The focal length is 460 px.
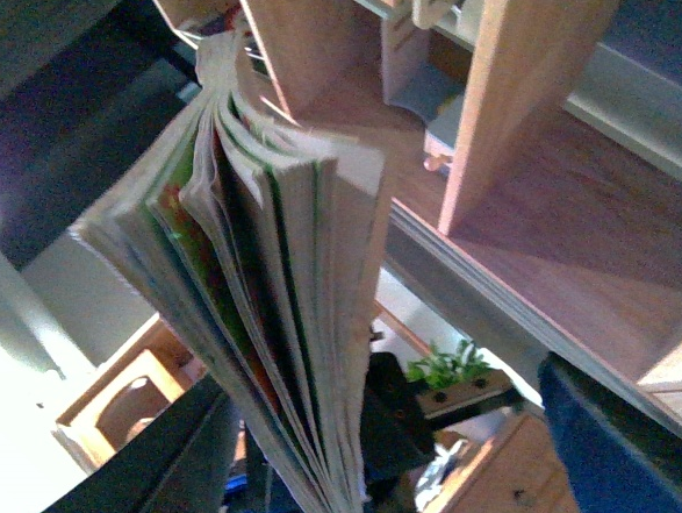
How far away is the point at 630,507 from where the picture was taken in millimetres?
72

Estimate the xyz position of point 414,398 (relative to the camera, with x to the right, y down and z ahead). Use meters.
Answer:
(0.032, 0.061, 0.197)

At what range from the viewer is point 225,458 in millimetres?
89

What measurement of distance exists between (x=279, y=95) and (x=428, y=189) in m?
0.268

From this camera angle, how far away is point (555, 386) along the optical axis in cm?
9.2

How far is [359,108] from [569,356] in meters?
0.518

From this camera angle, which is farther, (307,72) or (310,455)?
(307,72)

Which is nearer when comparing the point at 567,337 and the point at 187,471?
the point at 187,471

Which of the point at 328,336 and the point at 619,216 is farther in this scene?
the point at 619,216

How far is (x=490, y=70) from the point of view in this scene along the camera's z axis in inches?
14.16

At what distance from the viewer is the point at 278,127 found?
81 mm

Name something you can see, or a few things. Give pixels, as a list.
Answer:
- colourful cover (270, 294)

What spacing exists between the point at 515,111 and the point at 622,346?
0.369 metres

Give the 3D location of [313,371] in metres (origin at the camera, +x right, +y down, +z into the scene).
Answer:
(-0.005, 0.019, 0.077)

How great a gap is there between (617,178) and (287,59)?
52.2 centimetres

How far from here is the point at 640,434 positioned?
0.236 feet

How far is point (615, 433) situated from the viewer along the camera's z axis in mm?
74

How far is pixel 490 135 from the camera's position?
487 mm
